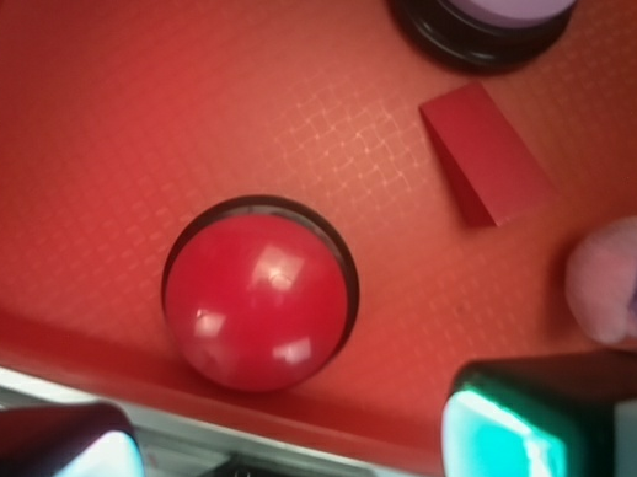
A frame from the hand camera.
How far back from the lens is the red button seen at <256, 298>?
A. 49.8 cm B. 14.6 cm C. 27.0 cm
B
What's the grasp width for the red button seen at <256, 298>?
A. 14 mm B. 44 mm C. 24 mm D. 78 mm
D
